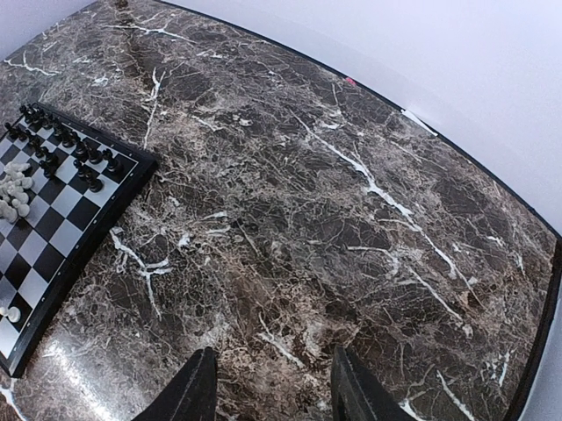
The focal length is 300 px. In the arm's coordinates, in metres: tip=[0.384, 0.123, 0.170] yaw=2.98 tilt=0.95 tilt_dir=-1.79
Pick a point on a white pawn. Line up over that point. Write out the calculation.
White pawn: pixel (22, 208)
Spot straight below the gripper: (259, 363)
Offset right in the picture: about -0.276 m
Offset up in the picture: about 0.130 m
Picture right, in the arm's axes = (cos(yaw), sin(yaw)) = (cos(2.98), sin(2.98)) = (-0.987, 0.161)
Picture up, in the arm's axes = (-sin(yaw), cos(yaw)) = (-0.161, -0.987)
Move = offset right * picture right + offset up * picture up = -0.276 * (-0.987, 0.161) + 0.130 * (-0.161, -0.987) = (0.251, -0.173) m
New position = tip + move = (0.384, 0.123) + (0.251, -0.173) = (0.635, -0.050) m
Distance to move = sqrt(0.251^2 + (-0.173)^2) = 0.305 m
Lined up before moving (within 0.02 m)? 0.305 >= 0.02, so no
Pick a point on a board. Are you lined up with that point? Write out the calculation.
Board: pixel (49, 245)
Spot straight below the gripper: (259, 363)
Offset right in the picture: about -0.221 m
Offset up in the picture: about 0.092 m
Picture right, in the arm's axes = (cos(yaw), sin(yaw)) = (cos(2.98), sin(2.98)) = (-0.987, 0.161)
Picture up, in the arm's axes = (-sin(yaw), cos(yaw)) = (-0.161, -0.987)
Move = offset right * picture right + offset up * picture up = -0.221 * (-0.987, 0.161) + 0.092 * (-0.161, -0.987) = (0.203, -0.126) m
New position = tip + move = (0.384, 0.123) + (0.203, -0.126) = (0.587, -0.003) m
Distance to move = sqrt(0.203^2 + (-0.126)^2) = 0.239 m
Lined up (within 0.02 m)? 0.239 >= 0.02, so no
